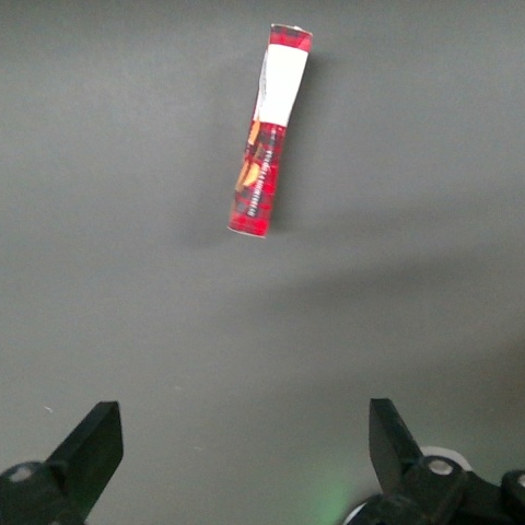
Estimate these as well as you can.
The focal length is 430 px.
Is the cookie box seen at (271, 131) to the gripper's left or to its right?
Right, no doubt.

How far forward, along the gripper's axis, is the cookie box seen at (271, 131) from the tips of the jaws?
29.3 centimetres from the fingertips.

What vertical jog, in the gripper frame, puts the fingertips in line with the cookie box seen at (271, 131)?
The gripper should go 14.4 centimetres up.

